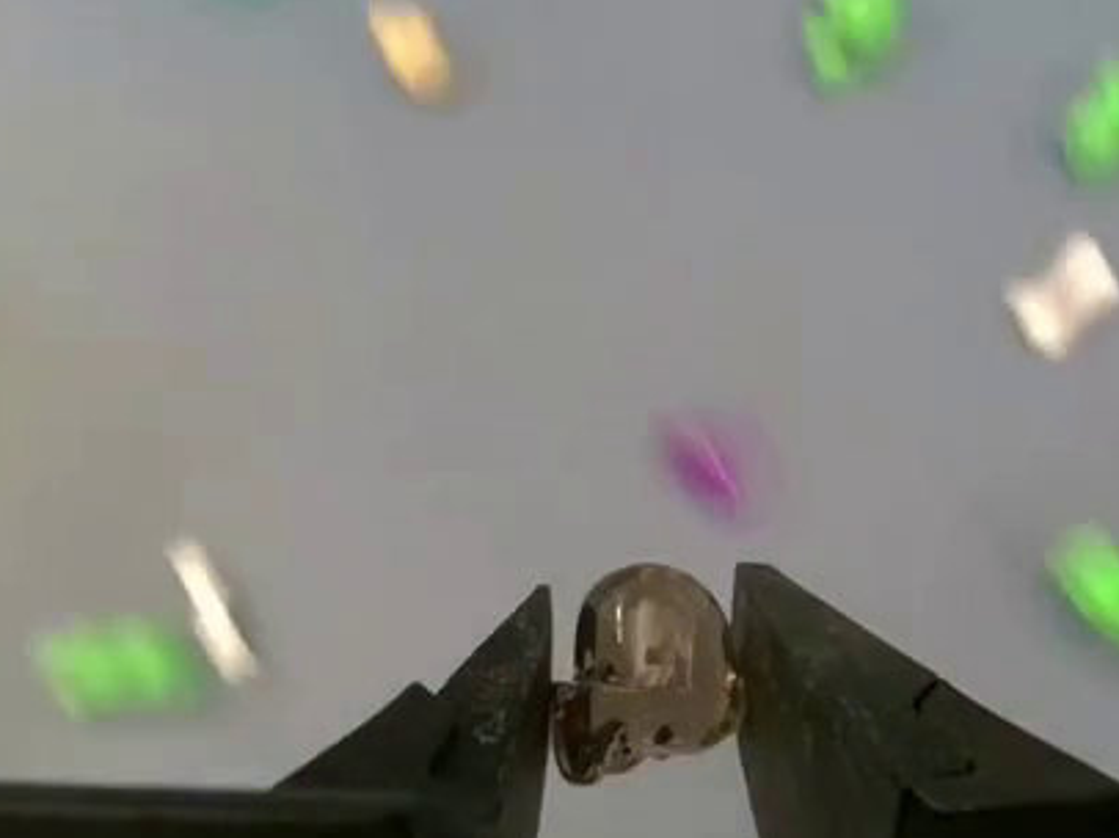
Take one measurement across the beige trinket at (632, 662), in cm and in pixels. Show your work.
Actual span ≈ 1.9 cm
Edge pixels: (608, 578), (660, 755)
Apparent span = √((660 − 608)² + (755 − 578)²) = 184 px
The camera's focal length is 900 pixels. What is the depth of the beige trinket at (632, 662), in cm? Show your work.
Depth = focal length × actual span ÷ apparent span = 900 × 1.9 ÷ 184 = 9.3 cm
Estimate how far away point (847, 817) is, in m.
0.07
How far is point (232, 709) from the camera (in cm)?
21.2
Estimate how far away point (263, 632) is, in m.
0.22
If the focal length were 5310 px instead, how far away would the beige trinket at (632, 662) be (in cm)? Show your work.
Depth = focal length × actual span ÷ apparent span = 5310 × 1.9 ÷ 184 = 54.8 cm
